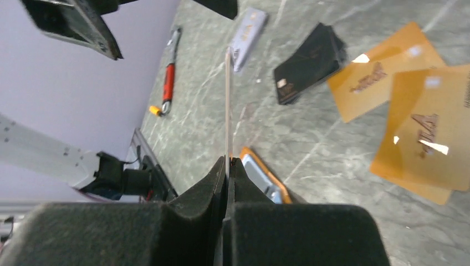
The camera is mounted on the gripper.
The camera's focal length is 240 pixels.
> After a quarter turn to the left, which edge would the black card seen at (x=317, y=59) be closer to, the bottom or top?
top
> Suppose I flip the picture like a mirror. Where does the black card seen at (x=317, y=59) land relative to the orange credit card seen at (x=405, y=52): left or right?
right
